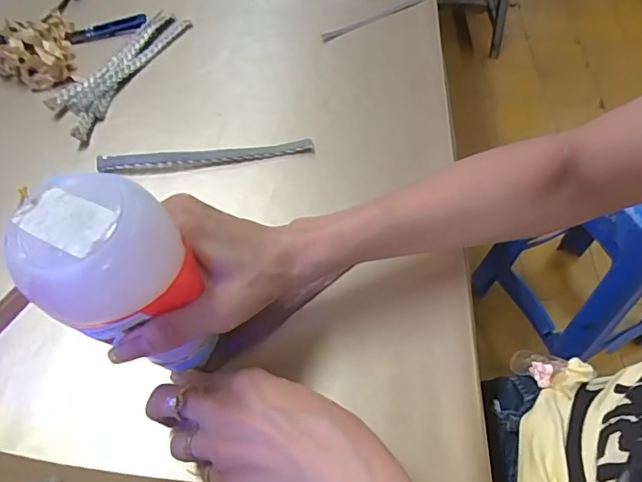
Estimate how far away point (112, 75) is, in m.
0.502
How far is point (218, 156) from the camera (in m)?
0.439
